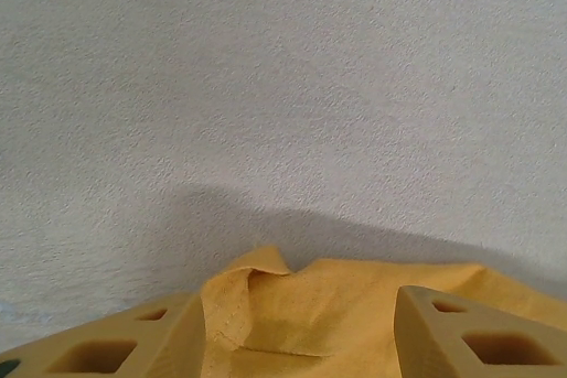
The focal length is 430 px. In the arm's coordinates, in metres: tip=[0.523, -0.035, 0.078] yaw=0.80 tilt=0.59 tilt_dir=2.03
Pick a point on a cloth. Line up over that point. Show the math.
Cloth: pixel (300, 343)
Going straight down, the gripper lands at: (264, 270)
Gap right in the picture: about 0.012 m
Gap up in the picture: about -0.023 m
Picture right, in the arm's axes = (cos(yaw), sin(yaw)) = (cos(0.80), sin(0.80)) = (0.697, 0.717)
Picture up, in the arm's axes = (-sin(yaw), cos(yaw)) = (-0.717, 0.697)
Move = gap right * picture right + gap up * picture up = 0.012 * (0.697, 0.717) + (-0.023) * (-0.717, 0.697) = (0.025, -0.007) m
Goal = tip + move = (0.523, -0.035) + (0.025, -0.007) = (0.548, -0.042) m
Length of the move = sqrt(0.025^2 + (-0.007)^2) = 0.026 m
Lined up already (within 0.02 m)? 0.026 >= 0.02, so no
